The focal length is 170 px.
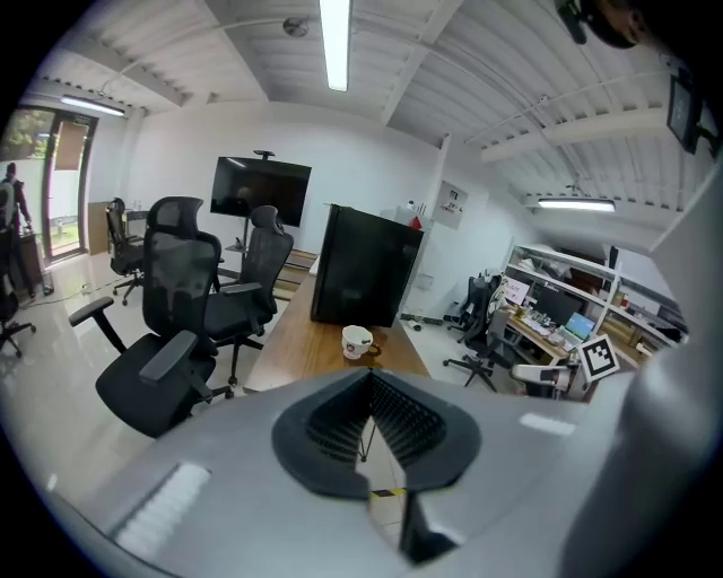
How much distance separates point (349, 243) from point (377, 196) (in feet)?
6.01

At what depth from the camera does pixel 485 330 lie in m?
1.48

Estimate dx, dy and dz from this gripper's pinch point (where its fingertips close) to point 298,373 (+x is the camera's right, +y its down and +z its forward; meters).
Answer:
(-0.194, 0.195, 0.332)

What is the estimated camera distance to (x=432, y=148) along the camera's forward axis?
1.98m

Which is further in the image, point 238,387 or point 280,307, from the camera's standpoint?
point 280,307

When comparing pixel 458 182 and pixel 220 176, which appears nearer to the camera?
pixel 220 176

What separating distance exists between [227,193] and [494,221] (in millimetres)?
3868

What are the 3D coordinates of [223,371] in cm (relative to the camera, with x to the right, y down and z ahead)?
(-105.4, 64.0, 98.5)

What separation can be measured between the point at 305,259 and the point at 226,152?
1.97 meters

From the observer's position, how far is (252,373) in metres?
0.38

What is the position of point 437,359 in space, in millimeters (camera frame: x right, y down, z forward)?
(870, 861, 1833)

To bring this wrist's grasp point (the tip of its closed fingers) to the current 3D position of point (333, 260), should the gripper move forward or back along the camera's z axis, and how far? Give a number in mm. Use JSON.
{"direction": "forward", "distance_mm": 523}

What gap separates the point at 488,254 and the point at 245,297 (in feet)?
10.80

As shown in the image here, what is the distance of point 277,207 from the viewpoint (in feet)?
5.63

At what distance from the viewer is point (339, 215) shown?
57.9 cm

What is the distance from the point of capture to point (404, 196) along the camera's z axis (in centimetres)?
214.9

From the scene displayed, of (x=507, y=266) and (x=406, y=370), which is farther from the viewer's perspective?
(x=507, y=266)

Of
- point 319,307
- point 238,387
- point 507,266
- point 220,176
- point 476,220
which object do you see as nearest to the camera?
point 319,307

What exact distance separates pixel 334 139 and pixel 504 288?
2.64m

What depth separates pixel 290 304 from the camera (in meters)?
0.78

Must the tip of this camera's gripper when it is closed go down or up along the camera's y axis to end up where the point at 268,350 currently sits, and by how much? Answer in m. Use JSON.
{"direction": "down", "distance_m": 0.149}

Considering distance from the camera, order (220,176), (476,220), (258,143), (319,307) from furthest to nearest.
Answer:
1. (476,220)
2. (258,143)
3. (220,176)
4. (319,307)

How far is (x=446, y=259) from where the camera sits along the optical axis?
2.37 meters

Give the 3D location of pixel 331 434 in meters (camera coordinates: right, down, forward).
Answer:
(-0.016, 0.074, 0.069)

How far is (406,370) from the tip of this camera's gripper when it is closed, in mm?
539

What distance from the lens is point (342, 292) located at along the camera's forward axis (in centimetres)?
68.6

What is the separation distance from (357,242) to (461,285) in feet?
8.36
